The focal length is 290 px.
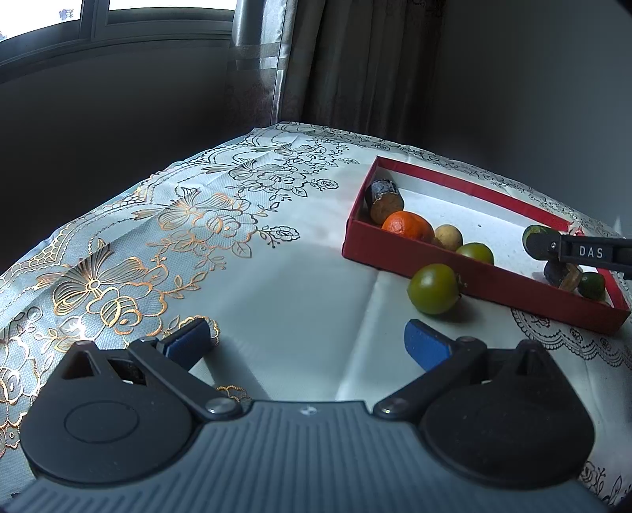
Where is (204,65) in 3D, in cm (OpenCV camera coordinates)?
(-25.8, -46.4, 59.6)

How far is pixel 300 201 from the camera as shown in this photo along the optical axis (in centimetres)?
29.1

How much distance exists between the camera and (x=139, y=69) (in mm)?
495

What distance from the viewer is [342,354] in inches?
6.01

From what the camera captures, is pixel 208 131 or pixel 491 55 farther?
pixel 491 55

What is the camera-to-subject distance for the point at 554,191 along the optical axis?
0.872 metres

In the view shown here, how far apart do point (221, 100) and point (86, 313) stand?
0.690 m

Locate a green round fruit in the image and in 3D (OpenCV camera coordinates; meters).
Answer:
(433, 289), at (0.078, 0.024, 0.171)

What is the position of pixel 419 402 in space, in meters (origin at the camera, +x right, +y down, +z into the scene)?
(0.027, 0.037, 0.061)

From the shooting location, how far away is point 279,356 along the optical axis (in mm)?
146

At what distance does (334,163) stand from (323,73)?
36.9 centimetres

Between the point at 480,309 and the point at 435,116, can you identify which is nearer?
the point at 480,309

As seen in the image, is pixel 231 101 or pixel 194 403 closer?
pixel 194 403

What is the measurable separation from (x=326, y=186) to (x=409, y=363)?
224mm

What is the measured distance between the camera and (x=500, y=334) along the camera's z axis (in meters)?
0.171

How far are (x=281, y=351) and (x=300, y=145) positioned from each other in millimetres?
385

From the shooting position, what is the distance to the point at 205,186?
0.297m

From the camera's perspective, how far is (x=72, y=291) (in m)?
0.152
